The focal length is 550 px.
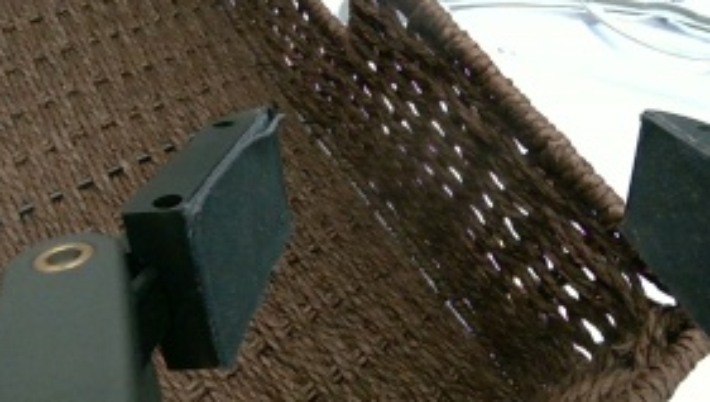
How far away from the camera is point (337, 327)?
23.0cm

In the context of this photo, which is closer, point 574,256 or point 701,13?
point 574,256

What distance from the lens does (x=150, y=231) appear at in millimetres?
81

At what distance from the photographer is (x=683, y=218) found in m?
0.088

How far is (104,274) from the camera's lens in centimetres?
7.7

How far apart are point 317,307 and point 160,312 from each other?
0.153 meters

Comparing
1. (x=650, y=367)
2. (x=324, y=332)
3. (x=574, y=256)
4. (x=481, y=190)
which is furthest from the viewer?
(x=324, y=332)

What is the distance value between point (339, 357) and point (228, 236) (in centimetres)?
14.5

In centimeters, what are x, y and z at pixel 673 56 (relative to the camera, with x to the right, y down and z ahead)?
(20.7, -9.4, 33.1)

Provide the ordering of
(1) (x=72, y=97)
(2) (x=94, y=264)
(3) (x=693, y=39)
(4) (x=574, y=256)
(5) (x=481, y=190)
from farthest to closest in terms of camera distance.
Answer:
1. (3) (x=693, y=39)
2. (1) (x=72, y=97)
3. (5) (x=481, y=190)
4. (4) (x=574, y=256)
5. (2) (x=94, y=264)

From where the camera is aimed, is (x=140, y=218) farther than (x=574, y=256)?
No

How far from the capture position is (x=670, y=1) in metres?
0.355

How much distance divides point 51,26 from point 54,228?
117mm

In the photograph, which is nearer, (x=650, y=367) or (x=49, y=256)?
(x=49, y=256)

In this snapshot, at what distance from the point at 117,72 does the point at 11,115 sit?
0.160 feet

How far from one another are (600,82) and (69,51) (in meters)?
0.289

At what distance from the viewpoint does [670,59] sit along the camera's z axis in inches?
12.98

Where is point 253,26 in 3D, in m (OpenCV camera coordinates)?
(-0.051, -0.090, 0.293)

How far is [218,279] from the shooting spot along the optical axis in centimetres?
8.7

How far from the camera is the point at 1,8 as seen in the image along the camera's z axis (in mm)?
301

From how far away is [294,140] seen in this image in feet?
0.900

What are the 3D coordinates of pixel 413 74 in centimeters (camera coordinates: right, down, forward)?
(2.0, -4.2, 18.2)

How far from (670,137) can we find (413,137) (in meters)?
0.117
